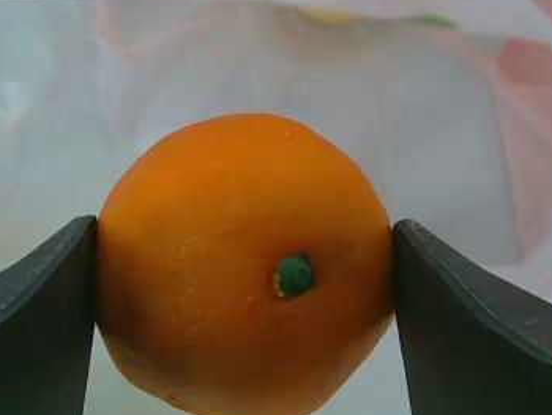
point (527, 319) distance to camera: 3.5 inches
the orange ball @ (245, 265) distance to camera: 5.0 inches
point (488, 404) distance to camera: 3.6 inches
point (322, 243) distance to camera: 5.2 inches
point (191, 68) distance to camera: 13.0 inches
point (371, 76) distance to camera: 13.4 inches
